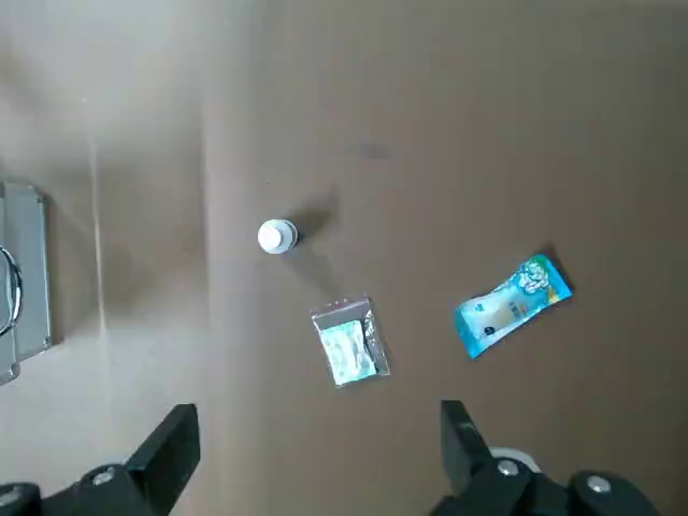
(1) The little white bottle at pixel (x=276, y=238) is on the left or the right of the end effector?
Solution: left
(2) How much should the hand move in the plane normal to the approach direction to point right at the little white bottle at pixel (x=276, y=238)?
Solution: left by 7.9 cm / up by 3.9 cm
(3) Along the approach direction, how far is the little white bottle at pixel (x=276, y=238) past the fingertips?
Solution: 37.3 cm
